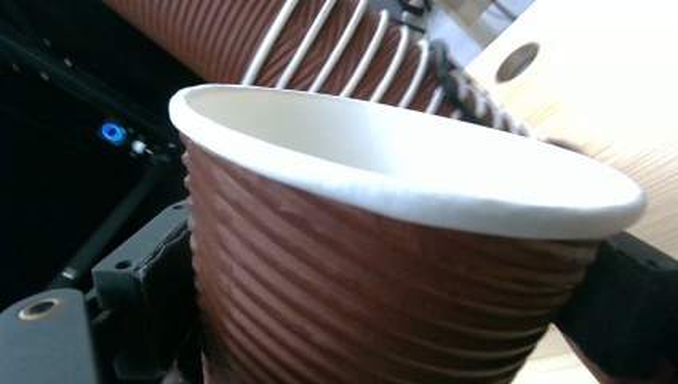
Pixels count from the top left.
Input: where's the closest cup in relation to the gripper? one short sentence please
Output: the closest cup is between the dark jaws of the gripper.
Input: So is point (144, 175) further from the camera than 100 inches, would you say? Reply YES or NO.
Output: NO
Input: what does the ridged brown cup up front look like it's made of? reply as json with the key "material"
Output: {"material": "paper or cardboard"}
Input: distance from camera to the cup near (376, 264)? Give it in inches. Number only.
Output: 1.9
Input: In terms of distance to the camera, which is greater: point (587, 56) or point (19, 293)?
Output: point (19, 293)
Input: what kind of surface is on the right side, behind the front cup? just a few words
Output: pale wooden surface with a hole
